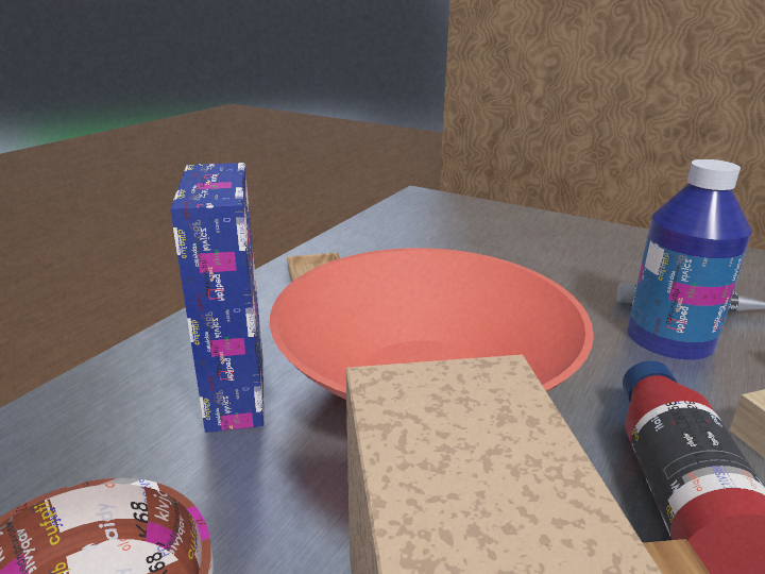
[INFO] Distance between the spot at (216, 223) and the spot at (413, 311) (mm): 200
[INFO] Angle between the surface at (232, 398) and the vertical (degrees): 0
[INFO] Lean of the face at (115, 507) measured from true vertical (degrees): 11
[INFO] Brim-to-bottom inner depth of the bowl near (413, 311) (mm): 51
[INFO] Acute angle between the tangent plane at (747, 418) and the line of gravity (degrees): 0
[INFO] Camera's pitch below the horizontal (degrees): 27
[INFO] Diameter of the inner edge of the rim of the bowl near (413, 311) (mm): 197
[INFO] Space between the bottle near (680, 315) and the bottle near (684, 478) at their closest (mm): 72
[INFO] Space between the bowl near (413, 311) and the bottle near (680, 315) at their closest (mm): 69
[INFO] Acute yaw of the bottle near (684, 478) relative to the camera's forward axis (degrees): 4
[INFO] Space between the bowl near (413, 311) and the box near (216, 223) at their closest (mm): 8
